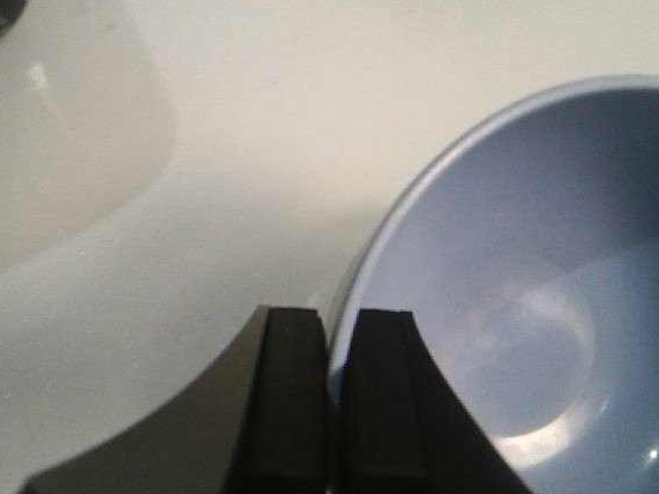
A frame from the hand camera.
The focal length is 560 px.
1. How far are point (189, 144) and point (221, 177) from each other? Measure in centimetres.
That's roughly 2 cm.
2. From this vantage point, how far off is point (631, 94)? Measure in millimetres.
Somewhere near 126 mm.
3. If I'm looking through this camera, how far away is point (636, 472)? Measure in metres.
Roughly 0.17 m.
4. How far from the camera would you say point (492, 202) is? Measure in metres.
About 0.15 m from the camera.
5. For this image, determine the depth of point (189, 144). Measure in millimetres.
About 287 mm from the camera.
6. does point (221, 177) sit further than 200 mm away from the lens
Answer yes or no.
yes
